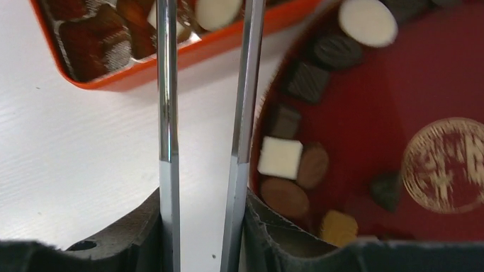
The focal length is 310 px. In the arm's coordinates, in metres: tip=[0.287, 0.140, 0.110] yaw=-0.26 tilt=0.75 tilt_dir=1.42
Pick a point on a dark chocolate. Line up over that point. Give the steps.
Dark chocolate: at (385, 183)
Going straight down, the gripper lands at: (217, 155)
Error right in the picture: about 0.126 m
Error up in the picture: about -0.018 m
Picture right, in the arm's axes = (cos(yaw), sin(yaw)) = (cos(-0.26), sin(-0.26)) = (0.966, -0.257)
Picture up, in the arm's axes = (-sin(yaw), cos(yaw)) = (0.257, 0.966)
Move = error right * picture right + error up * picture up = 0.126 * (0.966, -0.257) + (-0.018) * (0.257, 0.966) = (0.117, -0.050) m
New position = tip + move = (0.287, 0.140) + (0.117, -0.050) = (0.404, 0.090) m
Distance to move = sqrt(0.117^2 + (-0.050)^2) = 0.127 m
Lined up before moving (within 0.02 m)? 0.127 >= 0.02, so no
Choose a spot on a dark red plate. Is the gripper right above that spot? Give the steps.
Dark red plate: at (409, 116)
Going straight down, the gripper lands at: (217, 155)
Error right in the picture: about 0.143 m
Error up in the picture: about 0.032 m
Picture right, in the arm's axes = (cos(yaw), sin(yaw)) = (cos(-0.26), sin(-0.26)) = (0.966, -0.257)
Picture up, in the arm's axes = (-sin(yaw), cos(yaw)) = (0.257, 0.966)
Move = error right * picture right + error up * picture up = 0.143 * (0.966, -0.257) + 0.032 * (0.257, 0.966) = (0.146, -0.006) m
New position = tip + move = (0.287, 0.140) + (0.146, -0.006) = (0.433, 0.134) m
Distance to move = sqrt(0.146^2 + (-0.006)^2) = 0.146 m
Lined up (within 0.02 m)? 0.146 >= 0.02, so no
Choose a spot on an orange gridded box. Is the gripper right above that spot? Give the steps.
Orange gridded box: at (100, 34)
Going straight down, the gripper lands at: (217, 155)
Error right in the picture: about -0.089 m
Error up in the picture: about 0.094 m
Picture right, in the arm's axes = (cos(yaw), sin(yaw)) = (cos(-0.26), sin(-0.26)) = (0.966, -0.257)
Picture up, in the arm's axes = (-sin(yaw), cos(yaw)) = (0.257, 0.966)
Move = error right * picture right + error up * picture up = -0.089 * (0.966, -0.257) + 0.094 * (0.257, 0.966) = (-0.062, 0.114) m
New position = tip + move = (0.287, 0.140) + (-0.062, 0.114) = (0.225, 0.254) m
Distance to move = sqrt((-0.062)^2 + 0.114^2) = 0.130 m
Lined up (within 0.02 m)? 0.130 >= 0.02, so no
